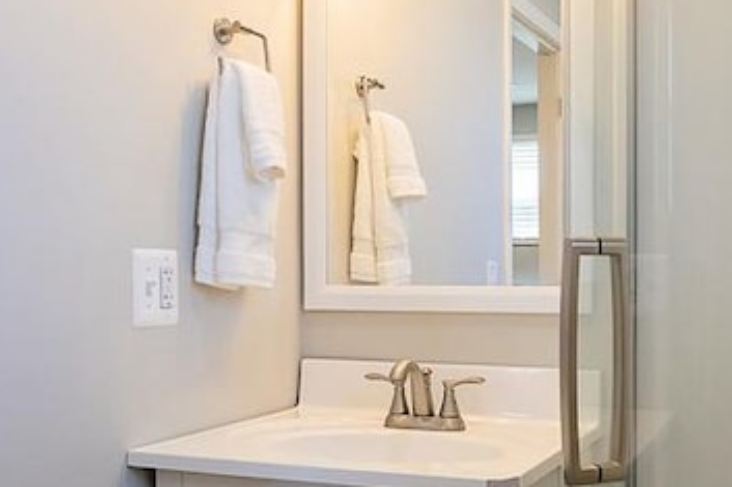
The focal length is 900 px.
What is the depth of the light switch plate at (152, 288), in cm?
151.8
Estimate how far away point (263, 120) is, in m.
1.639
